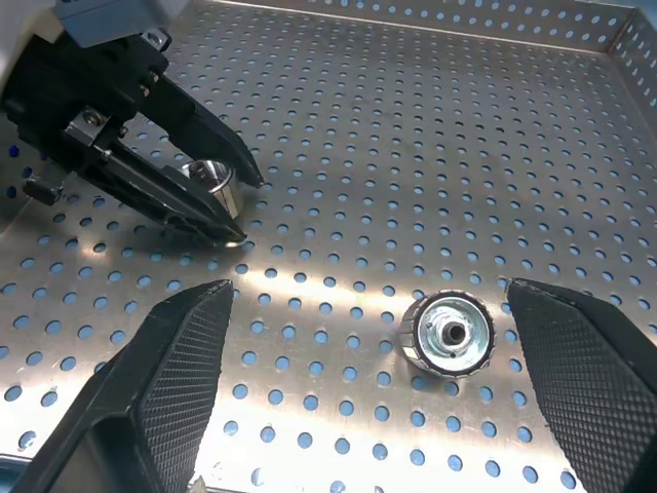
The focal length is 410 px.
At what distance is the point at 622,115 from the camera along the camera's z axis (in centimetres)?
34.5

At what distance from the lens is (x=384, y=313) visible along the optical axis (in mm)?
208

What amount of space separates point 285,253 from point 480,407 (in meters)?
0.12

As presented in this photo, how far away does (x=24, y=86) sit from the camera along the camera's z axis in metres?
0.14

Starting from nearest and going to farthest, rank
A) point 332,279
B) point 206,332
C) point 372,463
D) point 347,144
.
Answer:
point 206,332
point 372,463
point 332,279
point 347,144

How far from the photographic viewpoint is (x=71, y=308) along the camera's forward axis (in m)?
0.19

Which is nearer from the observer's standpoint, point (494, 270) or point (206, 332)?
point (206, 332)

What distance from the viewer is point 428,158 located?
0.945 feet

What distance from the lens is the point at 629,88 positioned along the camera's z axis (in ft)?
1.20

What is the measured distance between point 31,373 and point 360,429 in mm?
144

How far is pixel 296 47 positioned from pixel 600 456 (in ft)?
1.22

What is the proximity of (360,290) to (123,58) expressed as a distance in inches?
5.98

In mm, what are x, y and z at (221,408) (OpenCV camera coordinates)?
(-43, 70, 171)

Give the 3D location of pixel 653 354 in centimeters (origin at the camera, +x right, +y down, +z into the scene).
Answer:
(5.4, 1.8, 6.5)

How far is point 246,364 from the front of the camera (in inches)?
7.25

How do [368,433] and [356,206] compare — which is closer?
[368,433]

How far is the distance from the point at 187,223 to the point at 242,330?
0.195 feet

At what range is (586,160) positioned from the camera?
30.3cm

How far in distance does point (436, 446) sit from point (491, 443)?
0.080ft

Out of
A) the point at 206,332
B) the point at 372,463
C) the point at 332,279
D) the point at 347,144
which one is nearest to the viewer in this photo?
the point at 206,332

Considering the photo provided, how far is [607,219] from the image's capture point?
0.871ft

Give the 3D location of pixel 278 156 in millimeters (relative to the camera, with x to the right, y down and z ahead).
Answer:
(-30, -59, 273)

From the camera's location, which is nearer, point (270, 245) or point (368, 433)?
point (368, 433)
